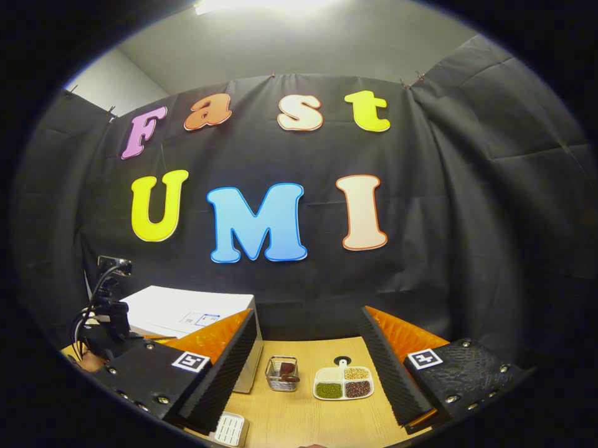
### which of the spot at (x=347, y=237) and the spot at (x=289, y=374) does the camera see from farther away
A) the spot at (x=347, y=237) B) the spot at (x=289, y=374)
A)

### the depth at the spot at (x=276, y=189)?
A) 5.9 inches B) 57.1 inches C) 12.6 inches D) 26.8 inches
D)

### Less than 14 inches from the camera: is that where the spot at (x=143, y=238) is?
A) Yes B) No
B)

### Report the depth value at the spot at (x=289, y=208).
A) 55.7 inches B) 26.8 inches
B)

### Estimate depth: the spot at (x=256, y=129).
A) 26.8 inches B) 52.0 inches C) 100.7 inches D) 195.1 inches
A)

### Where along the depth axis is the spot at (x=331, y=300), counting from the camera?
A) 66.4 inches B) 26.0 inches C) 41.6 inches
B)

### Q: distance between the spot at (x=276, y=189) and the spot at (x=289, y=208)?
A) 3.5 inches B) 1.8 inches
A)

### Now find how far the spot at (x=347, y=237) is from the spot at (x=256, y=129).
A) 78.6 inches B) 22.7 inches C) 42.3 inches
B)

